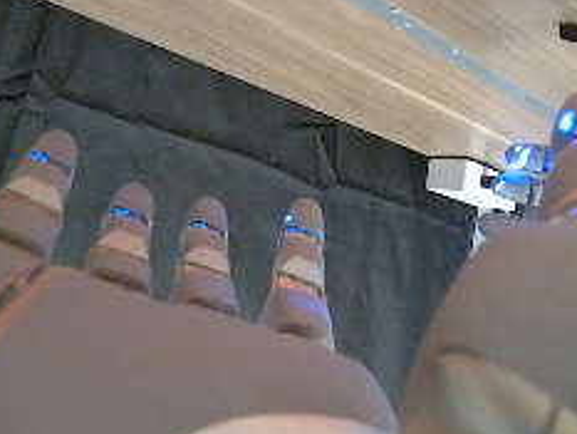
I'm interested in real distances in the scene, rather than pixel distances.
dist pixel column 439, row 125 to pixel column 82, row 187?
401 millimetres.
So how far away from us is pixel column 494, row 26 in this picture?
345 millimetres.
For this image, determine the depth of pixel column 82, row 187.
608 millimetres.
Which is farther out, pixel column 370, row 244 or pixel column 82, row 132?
Pixel column 370, row 244.
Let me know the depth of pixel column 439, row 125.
613 millimetres.
